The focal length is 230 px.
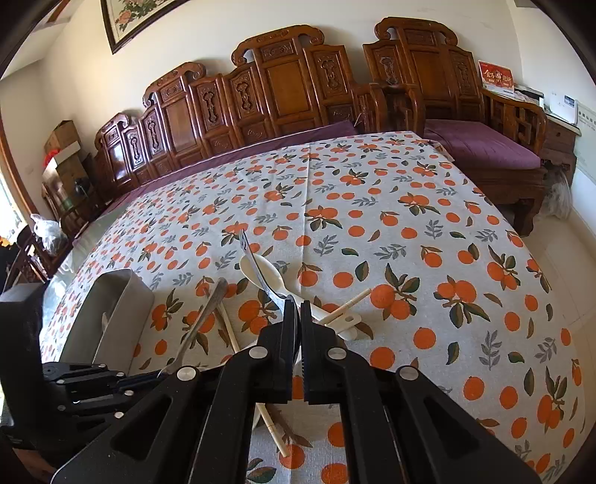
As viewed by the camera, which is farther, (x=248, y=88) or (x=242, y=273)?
(x=248, y=88)

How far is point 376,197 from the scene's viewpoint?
324 mm

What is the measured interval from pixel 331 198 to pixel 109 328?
1.178 ft

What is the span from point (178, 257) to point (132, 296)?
11.5 cm

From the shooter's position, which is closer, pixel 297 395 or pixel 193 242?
pixel 297 395

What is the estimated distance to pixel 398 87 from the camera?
57.1 cm

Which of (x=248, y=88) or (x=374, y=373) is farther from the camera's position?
(x=248, y=88)

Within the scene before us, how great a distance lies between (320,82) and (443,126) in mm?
650

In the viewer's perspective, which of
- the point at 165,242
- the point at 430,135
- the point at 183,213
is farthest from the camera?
the point at 430,135

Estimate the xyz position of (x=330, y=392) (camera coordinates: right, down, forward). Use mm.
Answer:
(11, 45, 63)

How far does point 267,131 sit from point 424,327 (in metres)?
1.23

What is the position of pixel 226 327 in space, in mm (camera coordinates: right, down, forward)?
(-72, 79, 220)

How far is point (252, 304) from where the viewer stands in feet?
0.78

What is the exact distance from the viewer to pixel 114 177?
1.39 m

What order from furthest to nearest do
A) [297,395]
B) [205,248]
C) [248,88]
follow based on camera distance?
1. [248,88]
2. [205,248]
3. [297,395]

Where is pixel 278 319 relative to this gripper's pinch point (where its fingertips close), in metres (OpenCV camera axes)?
(-0.019, 0.030, 0.088)

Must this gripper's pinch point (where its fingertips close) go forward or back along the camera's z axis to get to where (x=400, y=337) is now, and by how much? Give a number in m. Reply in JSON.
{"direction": "forward", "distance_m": 0.043}

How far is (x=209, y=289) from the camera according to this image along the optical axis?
0.887ft

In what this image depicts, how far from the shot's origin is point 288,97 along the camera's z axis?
1.02 meters

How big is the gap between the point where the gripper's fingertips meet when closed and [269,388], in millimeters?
66

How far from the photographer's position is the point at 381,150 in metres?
0.45

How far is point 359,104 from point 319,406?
109.3cm

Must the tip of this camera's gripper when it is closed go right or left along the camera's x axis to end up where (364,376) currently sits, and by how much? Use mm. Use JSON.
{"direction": "right", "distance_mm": 21}

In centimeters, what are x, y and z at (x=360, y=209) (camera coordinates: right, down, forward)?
(8.9, -5.8, 31.1)

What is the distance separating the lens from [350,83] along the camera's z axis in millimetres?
931

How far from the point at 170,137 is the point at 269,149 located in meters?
0.77

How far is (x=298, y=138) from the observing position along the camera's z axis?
0.99m
